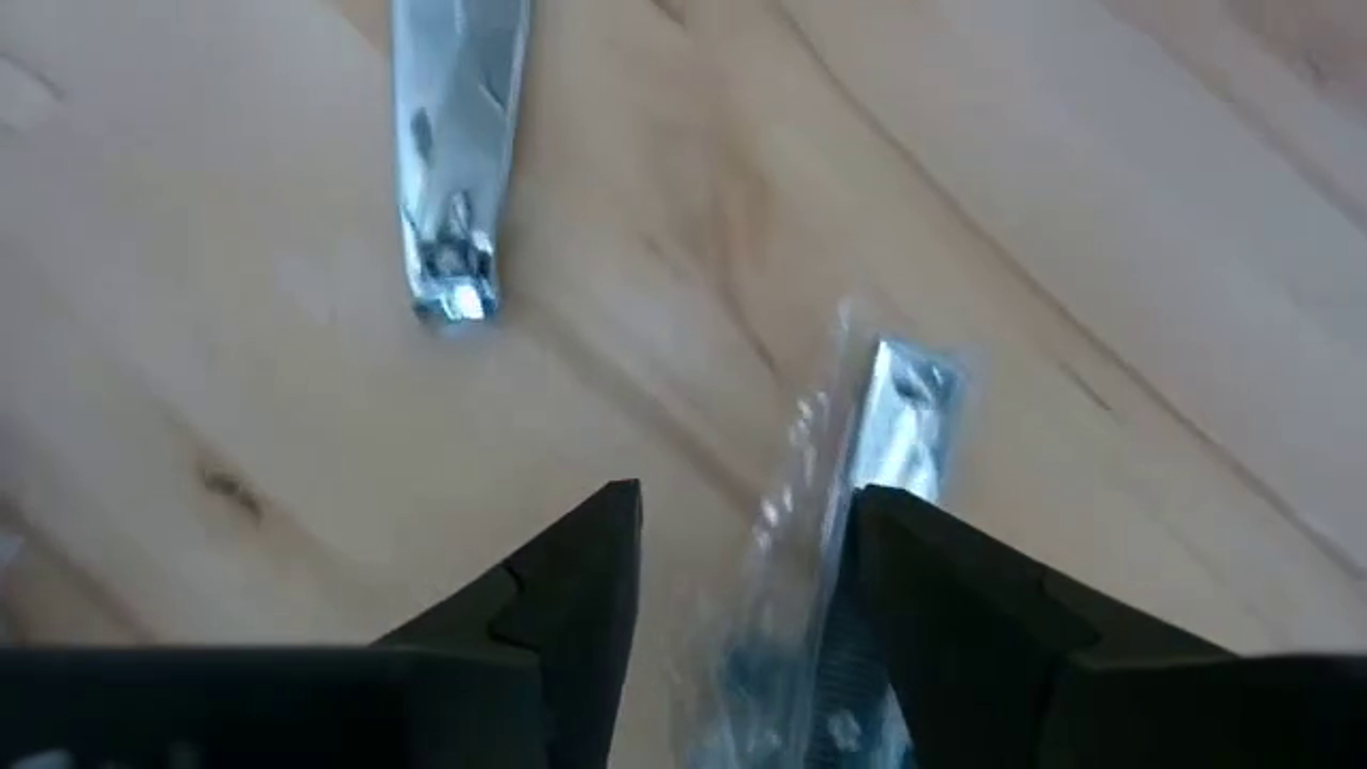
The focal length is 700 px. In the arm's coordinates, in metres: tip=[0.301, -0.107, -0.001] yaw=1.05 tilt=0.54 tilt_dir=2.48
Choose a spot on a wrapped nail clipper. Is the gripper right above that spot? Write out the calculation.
Wrapped nail clipper: pixel (898, 438)
Where the gripper would land: (739, 506)
Offset right in the image ≈ 0.028 m
Offset up in the image ≈ 0.012 m
Image right, in the arm's axes = (cos(yaw), sin(yaw)) = (cos(1.05), sin(1.05)) = (0.498, 0.867)
Image up, in the arm's axes = (-sin(yaw), cos(yaw)) = (-0.867, 0.498)
Move = offset right × image right + offset up × image up = 0.028 × (0.498, 0.867) + 0.012 × (-0.867, 0.498) = (0.004, 0.030) m
New position = tip + move = (0.301, -0.107) + (0.004, 0.030) = (0.305, -0.077) m
Distance to move = √(0.004² + 0.030²) = 0.030 m
Lined up (within 0.02 m)? 0.030 ≥ 0.02, so no
